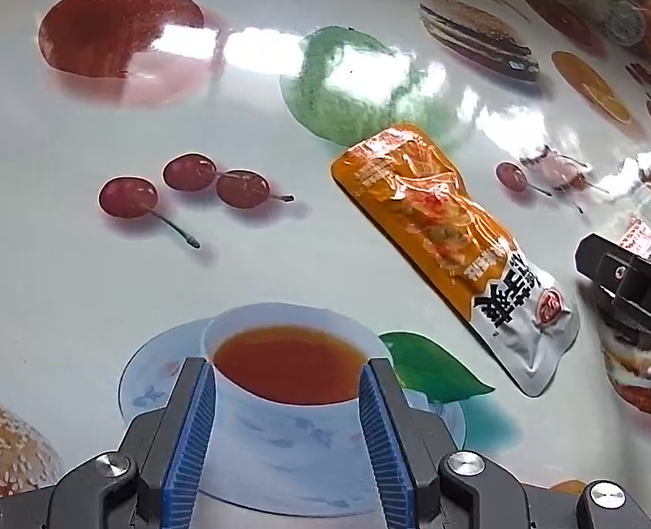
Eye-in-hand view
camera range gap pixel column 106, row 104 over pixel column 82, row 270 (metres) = 0.033
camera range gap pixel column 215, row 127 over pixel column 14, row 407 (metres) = 0.070
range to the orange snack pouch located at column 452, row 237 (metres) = 0.185
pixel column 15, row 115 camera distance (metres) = 0.161
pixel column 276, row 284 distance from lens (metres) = 0.162
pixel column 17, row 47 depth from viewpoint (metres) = 0.177
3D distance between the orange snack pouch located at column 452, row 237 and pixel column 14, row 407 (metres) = 0.164
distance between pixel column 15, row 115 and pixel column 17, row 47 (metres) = 0.048
